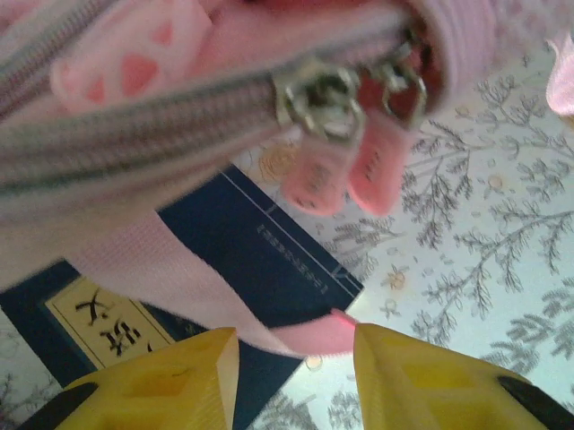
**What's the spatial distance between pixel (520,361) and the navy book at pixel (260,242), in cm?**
15.6 centimeters.

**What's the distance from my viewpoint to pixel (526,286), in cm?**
20.2 centimeters.

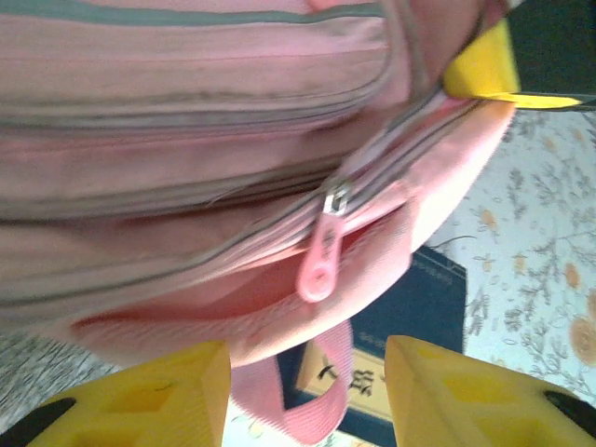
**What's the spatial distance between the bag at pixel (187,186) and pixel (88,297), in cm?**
5.2 centimeters.

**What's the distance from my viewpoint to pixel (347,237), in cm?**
14.1 centimeters.

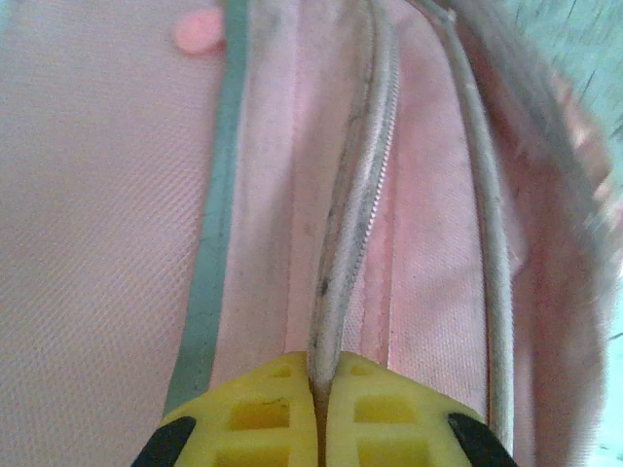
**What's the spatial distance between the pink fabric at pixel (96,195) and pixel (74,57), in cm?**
6.0 centimeters.

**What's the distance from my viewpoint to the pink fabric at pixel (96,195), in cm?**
12.6 centimeters.

